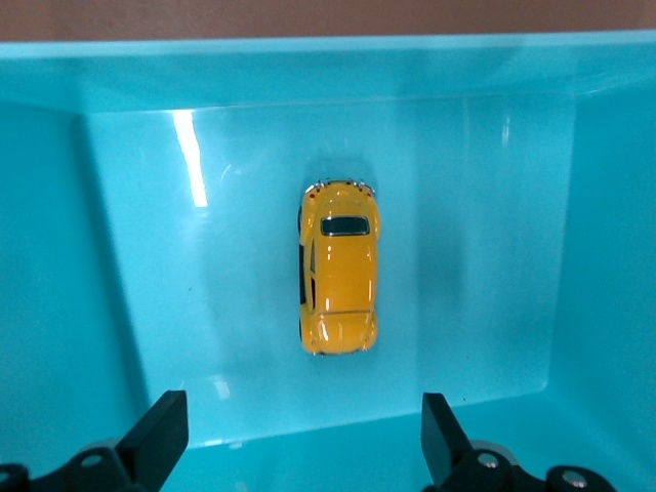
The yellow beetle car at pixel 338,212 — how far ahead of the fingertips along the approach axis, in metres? ~0.043 metres
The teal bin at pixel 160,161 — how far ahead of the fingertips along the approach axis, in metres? ~0.061 metres
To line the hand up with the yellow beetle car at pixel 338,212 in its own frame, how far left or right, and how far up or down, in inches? 0.6 inches right; 3.1 inches up
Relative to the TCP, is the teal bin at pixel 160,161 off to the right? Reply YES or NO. NO
